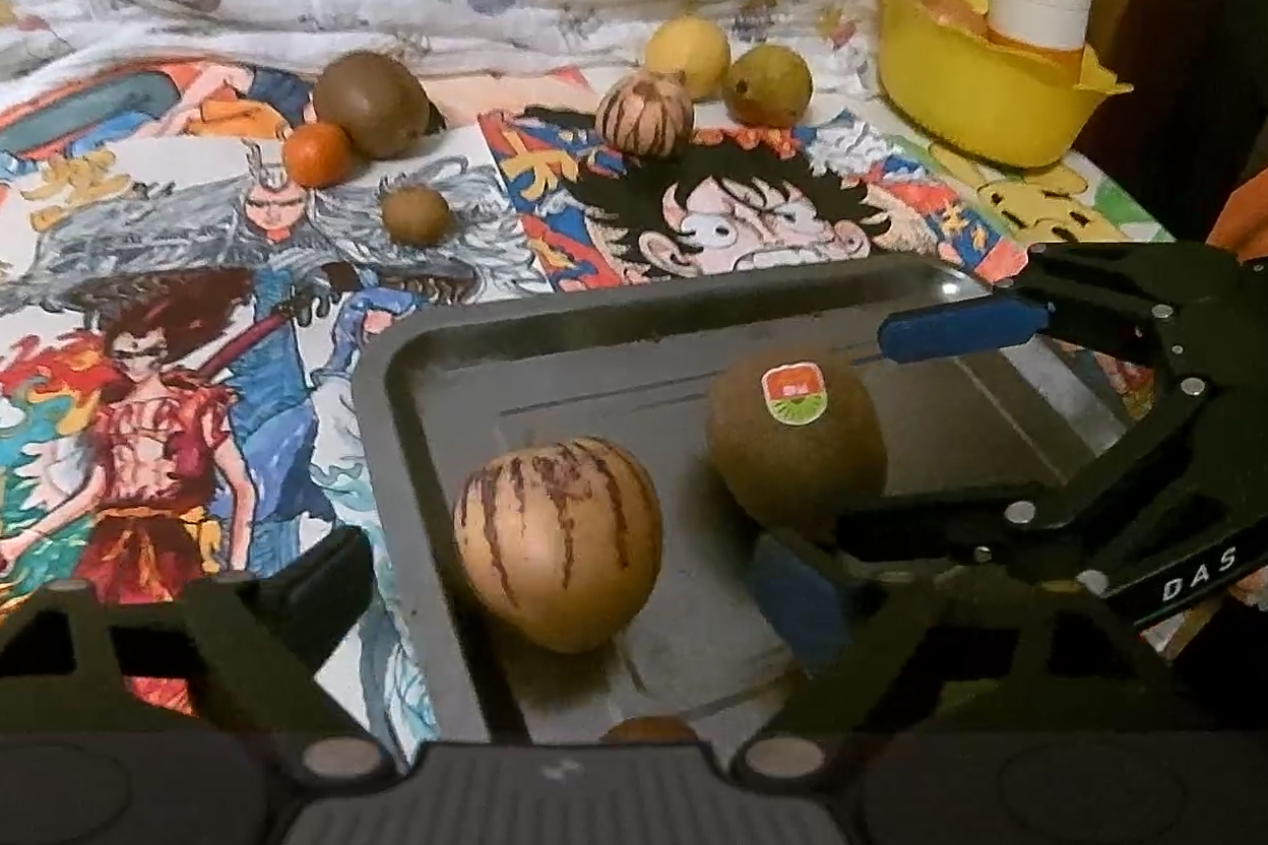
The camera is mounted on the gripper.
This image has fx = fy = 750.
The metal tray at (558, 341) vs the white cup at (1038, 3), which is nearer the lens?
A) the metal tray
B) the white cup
A
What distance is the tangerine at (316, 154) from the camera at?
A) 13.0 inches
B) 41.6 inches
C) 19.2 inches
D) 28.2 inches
A
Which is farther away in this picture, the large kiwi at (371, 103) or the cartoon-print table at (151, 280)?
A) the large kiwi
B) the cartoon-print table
A
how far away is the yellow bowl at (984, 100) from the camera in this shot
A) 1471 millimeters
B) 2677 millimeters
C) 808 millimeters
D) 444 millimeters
D
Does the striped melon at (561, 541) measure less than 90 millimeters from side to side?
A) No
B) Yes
B
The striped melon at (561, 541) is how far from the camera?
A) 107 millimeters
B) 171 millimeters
B
